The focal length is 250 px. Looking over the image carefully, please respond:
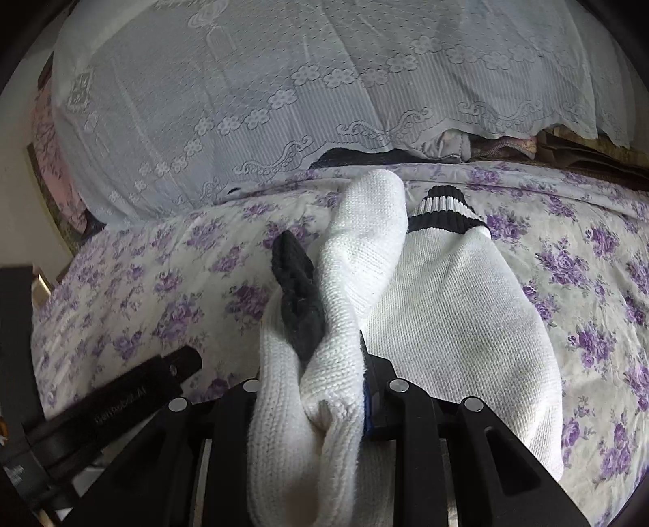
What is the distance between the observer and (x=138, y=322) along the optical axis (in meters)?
0.243

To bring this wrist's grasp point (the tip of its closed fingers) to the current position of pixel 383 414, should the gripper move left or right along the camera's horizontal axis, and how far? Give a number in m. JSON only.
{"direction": "right", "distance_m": 0.018}

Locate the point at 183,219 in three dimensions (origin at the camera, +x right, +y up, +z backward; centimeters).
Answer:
(-27.2, 10.7, -41.3)

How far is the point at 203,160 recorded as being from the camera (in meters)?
0.461

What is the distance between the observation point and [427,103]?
320 mm

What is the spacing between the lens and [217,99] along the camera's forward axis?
1.207 feet

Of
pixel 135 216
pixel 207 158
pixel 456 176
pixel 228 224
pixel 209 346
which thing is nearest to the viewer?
pixel 209 346

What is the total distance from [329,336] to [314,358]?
0.010m

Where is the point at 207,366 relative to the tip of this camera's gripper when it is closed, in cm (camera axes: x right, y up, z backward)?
(-9.8, -3.7, -4.9)

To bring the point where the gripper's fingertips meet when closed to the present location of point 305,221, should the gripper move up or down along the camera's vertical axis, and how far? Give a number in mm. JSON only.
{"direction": "up", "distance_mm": 104}

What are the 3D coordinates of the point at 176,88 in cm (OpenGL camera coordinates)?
(-31.6, 39.5, -34.1)

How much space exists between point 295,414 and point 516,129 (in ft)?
1.642

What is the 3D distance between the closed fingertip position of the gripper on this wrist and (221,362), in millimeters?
105

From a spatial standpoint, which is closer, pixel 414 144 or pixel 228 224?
pixel 228 224

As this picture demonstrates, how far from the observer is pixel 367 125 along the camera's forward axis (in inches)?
15.16

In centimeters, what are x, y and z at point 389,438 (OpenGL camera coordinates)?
(2.1, -5.3, -6.7)

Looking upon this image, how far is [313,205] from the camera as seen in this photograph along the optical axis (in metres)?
0.330

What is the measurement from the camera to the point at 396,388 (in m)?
0.079

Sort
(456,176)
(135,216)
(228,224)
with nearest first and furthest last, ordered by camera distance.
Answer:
(456,176)
(228,224)
(135,216)

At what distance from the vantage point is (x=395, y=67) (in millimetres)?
297

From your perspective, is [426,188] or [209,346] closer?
[209,346]

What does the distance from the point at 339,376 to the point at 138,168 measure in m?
0.703

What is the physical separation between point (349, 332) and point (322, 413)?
34mm

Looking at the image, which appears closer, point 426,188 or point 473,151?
point 426,188

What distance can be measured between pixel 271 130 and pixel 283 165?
0.250 feet

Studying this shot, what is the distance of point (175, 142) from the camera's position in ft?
1.409

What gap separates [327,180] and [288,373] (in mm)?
329
